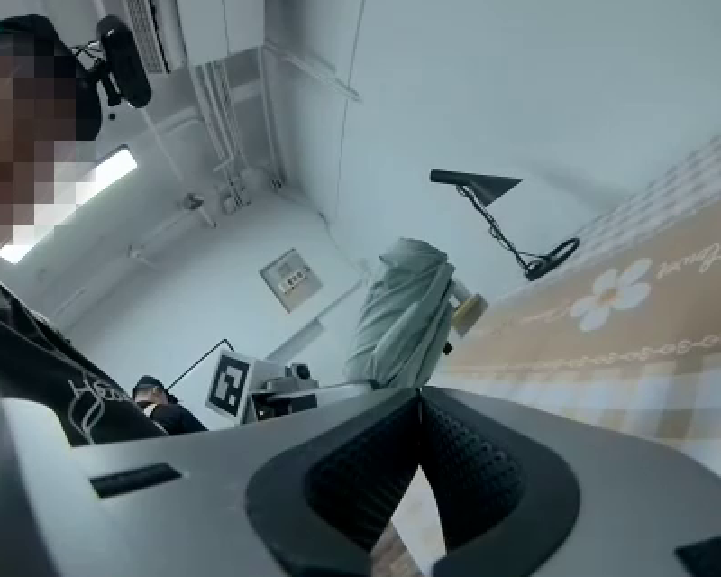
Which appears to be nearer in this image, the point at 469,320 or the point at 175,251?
the point at 469,320

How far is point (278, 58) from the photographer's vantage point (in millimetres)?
1715

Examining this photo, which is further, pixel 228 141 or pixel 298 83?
pixel 228 141

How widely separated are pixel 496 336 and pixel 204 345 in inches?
109.47

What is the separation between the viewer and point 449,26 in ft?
2.26

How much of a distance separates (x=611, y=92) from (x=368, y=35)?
111.8 centimetres

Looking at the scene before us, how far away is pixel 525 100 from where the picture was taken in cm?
67.4

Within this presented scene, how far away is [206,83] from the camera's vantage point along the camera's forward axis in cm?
165.3

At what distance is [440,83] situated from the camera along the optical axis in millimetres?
899

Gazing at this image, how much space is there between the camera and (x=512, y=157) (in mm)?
866

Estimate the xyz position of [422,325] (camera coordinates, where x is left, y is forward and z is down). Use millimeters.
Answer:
(-53, 231, 33)

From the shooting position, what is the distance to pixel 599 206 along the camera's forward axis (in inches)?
27.01

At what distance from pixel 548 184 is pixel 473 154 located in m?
0.36

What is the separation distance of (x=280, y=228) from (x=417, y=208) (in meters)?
1.94

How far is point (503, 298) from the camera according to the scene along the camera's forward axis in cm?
90.0

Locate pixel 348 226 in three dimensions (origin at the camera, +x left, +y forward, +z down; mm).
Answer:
(126, 2681, -612)

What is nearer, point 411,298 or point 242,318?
point 411,298

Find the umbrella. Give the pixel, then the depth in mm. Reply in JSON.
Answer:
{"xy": [401, 305], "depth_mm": 229}
